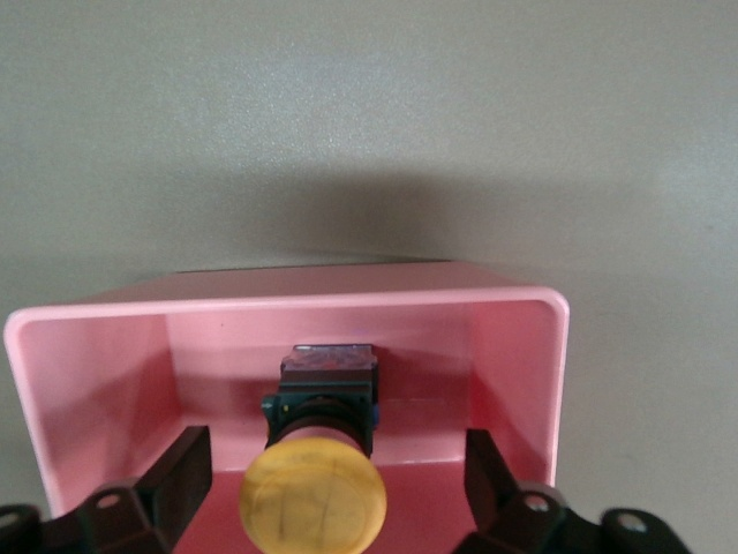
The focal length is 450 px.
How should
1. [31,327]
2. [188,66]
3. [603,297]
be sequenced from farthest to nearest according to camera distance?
[603,297]
[188,66]
[31,327]

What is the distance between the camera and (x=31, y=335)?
0.11 m

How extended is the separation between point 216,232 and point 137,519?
0.11 metres

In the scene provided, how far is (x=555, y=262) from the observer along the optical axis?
18.4 centimetres

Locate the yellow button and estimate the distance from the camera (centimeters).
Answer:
(314, 496), 11.1 centimeters

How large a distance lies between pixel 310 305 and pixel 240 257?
0.08 metres

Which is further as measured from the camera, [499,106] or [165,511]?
[499,106]

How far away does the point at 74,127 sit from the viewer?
0.549 feet

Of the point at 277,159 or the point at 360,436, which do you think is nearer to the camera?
the point at 360,436

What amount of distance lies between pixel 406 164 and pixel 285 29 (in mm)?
66

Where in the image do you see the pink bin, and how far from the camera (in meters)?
[519,346], 0.143 meters

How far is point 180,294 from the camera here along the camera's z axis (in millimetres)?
122

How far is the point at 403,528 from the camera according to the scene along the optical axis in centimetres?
17.2

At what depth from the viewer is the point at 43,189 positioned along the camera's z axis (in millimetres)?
172

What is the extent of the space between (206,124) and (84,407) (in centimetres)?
10.6

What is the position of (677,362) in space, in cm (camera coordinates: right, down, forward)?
(13.6, 3.7, 19.6)

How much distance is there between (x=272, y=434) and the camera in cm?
14.5

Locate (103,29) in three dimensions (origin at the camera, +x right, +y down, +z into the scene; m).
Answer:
(-0.097, -0.090, 0.160)

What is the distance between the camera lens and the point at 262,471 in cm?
11.1
